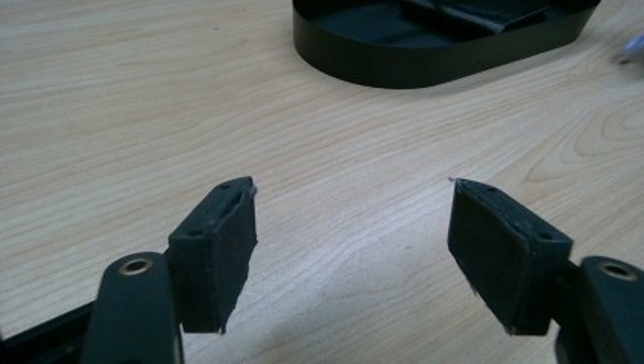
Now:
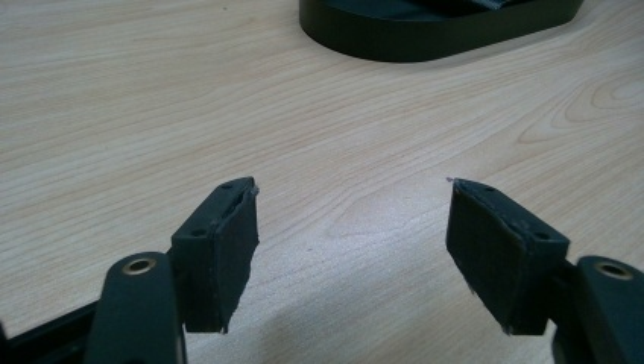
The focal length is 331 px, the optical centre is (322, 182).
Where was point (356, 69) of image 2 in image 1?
[353, 96]
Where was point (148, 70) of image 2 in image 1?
[132, 99]
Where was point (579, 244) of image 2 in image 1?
hidden
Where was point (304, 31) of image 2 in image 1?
[299, 54]
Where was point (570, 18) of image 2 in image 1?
[574, 38]
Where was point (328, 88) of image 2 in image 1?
[324, 119]
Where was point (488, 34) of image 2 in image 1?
[491, 57]
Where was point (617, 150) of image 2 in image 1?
[632, 189]
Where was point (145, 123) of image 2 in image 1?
[126, 161]
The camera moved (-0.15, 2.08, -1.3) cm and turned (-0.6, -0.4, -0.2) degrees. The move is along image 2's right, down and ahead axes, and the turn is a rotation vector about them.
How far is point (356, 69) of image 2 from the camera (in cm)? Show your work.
Same point in image 1: (353, 96)
Lens distortion: small
Without the rotation = (353, 96) rotated by (0.6, 0.4, 0.2) degrees = (356, 92)
Disparity in y = 92 - 69 = 23 px
Pixels from centre = 92 - 182 = -90 px
Depth = (focal length * move down - pixels from centre * move ahead) / disparity = (331 * 2.08 - (-90) * (-1.3)) / 23 = (688.48 - 117) / 23 = 571.48 / 23 = 24.8 cm
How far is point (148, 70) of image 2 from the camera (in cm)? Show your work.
Same point in image 1: (132, 99)
Lens distortion: small
Without the rotation = (132, 99) rotated by (0.6, 0.4, 0.2) degrees = (135, 95)
Disparity in y = 95 - 70 = 25 px
Pixels from centre = 95 - 182 = -87 px
Depth = (focal length * move down - pixels from centre * move ahead) / disparity = (331 * 2.08 - (-87) * (-1.3)) / 25 = (688.48 - 113.1) / 25 = 575.38 / 25 = 23.0 cm
